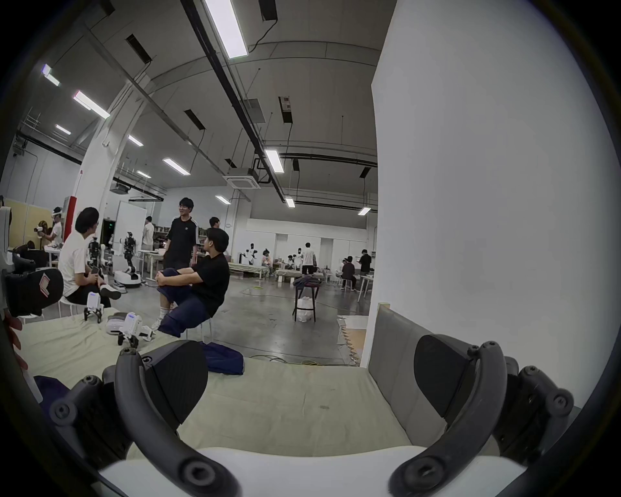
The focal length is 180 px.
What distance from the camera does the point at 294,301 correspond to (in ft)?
14.535

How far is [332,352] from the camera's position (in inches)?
74.41

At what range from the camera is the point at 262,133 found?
5.635 m

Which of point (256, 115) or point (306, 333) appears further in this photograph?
point (256, 115)

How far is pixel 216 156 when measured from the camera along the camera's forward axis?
697.2 centimetres

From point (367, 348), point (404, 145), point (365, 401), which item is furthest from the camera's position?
point (367, 348)

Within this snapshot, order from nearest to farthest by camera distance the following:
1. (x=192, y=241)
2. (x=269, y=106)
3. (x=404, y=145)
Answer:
(x=404, y=145)
(x=192, y=241)
(x=269, y=106)

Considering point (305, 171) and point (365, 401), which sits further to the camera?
point (305, 171)

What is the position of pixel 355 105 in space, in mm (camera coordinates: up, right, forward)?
(4034, 1258, 4068)

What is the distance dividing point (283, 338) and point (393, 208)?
78.37 inches

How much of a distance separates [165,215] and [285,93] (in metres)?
8.951

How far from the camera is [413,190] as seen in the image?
83.8 cm

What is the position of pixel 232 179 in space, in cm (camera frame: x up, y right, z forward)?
(219.8, -248.8, 524.7)

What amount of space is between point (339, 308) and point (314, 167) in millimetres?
6444

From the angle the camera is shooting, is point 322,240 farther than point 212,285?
Yes

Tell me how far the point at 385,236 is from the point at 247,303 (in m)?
3.363

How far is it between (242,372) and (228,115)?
6647mm

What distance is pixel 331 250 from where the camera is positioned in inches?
332.35

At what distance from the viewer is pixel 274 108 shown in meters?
4.439

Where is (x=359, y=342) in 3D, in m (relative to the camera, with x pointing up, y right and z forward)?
(-1.231, 0.652, 2.188)

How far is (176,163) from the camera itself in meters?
4.215

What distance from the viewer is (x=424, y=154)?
0.711 metres

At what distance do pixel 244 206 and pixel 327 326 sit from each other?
293.87 inches
